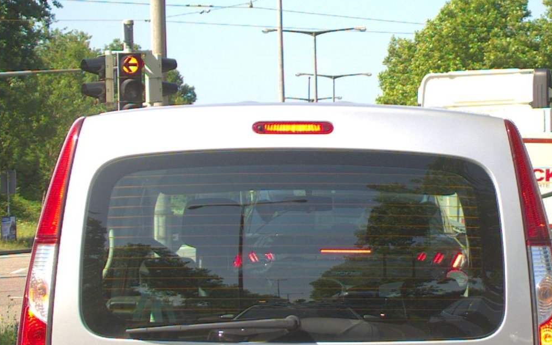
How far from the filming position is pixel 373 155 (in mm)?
5410

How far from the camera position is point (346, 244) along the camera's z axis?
5.35 m

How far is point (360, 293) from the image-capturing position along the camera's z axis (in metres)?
5.41

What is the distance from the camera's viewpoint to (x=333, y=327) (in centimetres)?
535

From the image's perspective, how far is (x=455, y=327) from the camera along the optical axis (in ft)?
17.5

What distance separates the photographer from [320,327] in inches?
210
